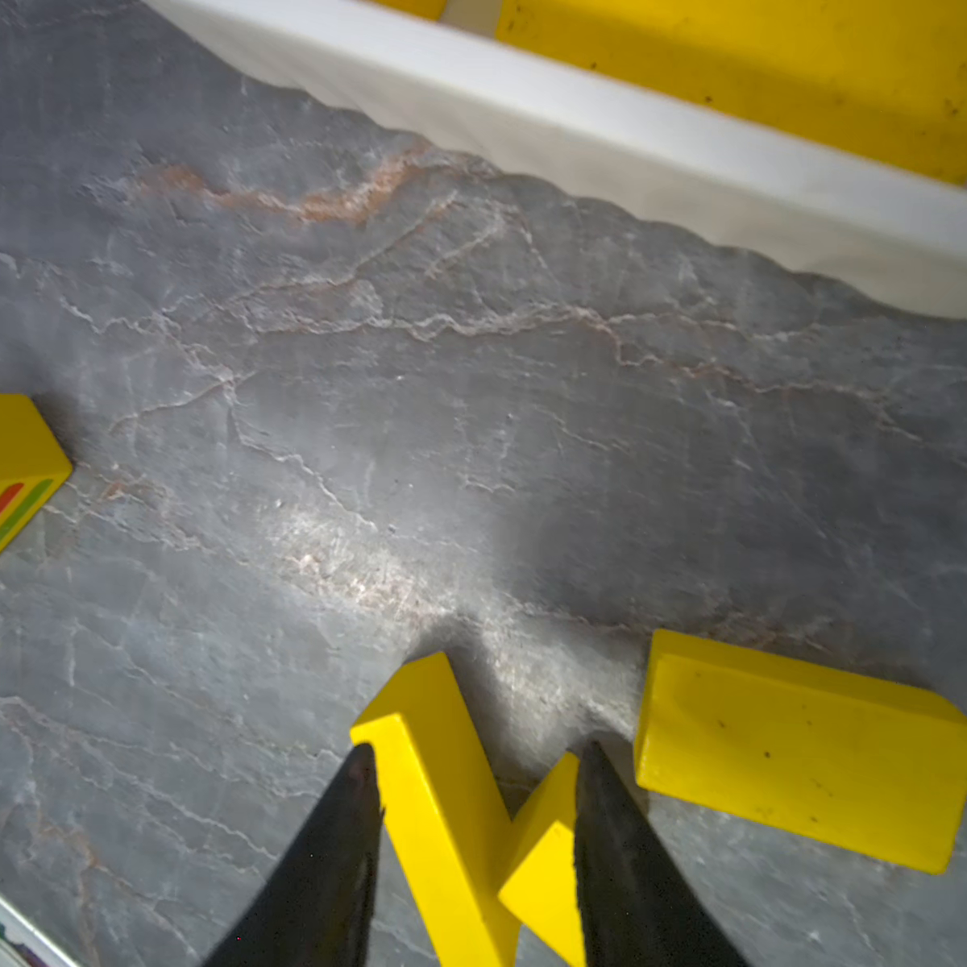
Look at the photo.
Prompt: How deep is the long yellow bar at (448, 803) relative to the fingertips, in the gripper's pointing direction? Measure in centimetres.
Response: The long yellow bar at (448, 803): 1.4 centimetres.

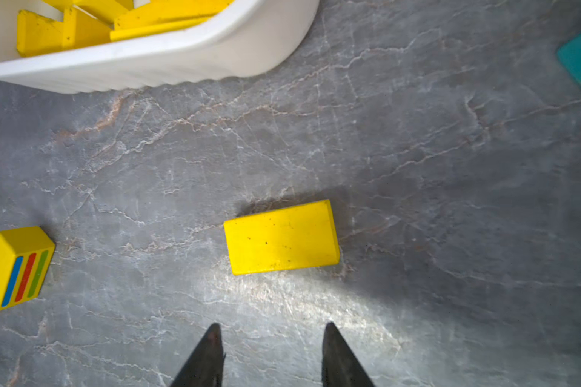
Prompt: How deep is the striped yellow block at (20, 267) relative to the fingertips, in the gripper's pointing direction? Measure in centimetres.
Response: The striped yellow block at (20, 267): 9.3 centimetres.

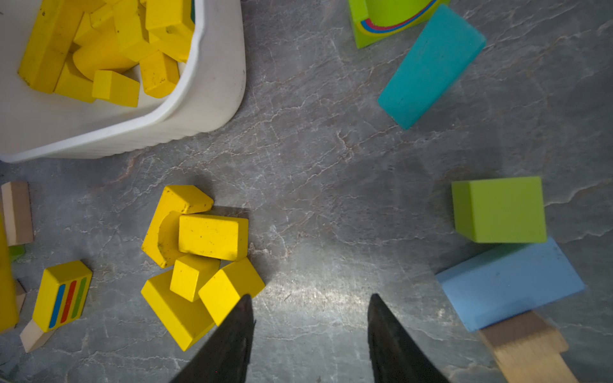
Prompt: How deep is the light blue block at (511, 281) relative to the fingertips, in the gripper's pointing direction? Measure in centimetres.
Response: The light blue block at (511, 281): 2.2 centimetres.

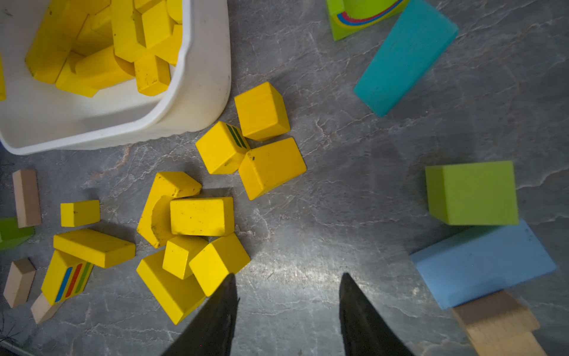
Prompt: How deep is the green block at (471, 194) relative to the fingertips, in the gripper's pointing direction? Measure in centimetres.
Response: The green block at (471, 194): 2.7 centimetres.

